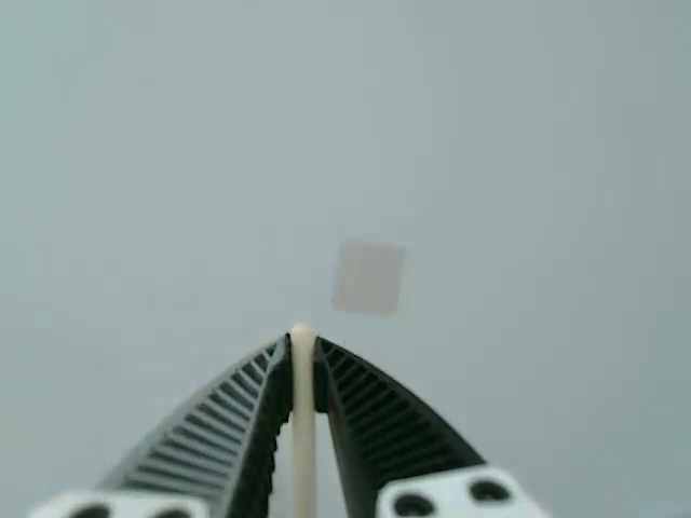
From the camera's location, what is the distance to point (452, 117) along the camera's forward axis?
38.8 centimetres

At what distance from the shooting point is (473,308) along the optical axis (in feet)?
1.34

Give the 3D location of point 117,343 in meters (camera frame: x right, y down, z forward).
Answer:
(-0.160, 0.057, 0.343)

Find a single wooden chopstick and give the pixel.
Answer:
(303, 433)

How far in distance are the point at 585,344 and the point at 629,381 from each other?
62 mm

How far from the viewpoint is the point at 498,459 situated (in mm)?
431

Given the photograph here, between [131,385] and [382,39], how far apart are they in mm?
316

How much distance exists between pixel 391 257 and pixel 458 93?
14.1 cm

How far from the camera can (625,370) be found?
1.461ft

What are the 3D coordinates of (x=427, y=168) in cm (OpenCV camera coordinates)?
(6.6, -7.5, 38.8)

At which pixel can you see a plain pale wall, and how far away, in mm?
[346, 130], 369 mm

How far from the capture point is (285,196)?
1.184 feet

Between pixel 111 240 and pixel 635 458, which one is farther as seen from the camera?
pixel 635 458

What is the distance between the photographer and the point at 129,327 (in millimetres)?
344

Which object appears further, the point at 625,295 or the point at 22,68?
the point at 625,295

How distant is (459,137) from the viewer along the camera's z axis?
0.39 m

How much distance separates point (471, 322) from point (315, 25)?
0.26 m

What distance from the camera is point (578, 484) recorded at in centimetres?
45.2
